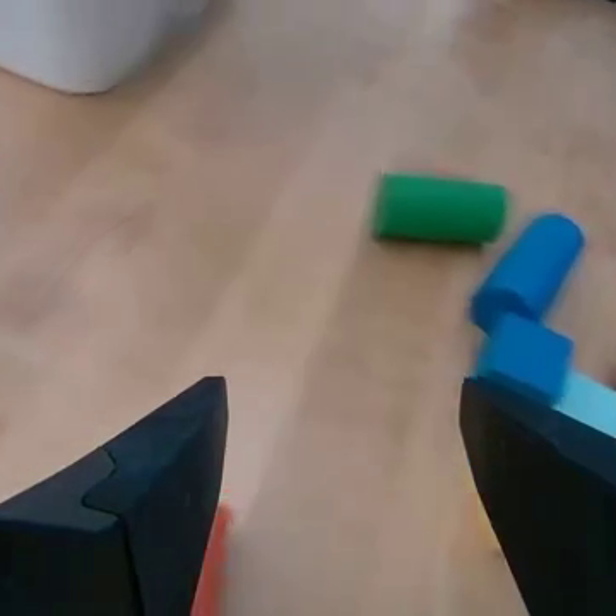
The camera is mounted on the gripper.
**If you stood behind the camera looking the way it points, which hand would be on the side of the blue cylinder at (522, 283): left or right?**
right

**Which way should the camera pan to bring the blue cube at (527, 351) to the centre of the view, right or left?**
right

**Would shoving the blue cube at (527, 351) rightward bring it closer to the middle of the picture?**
no

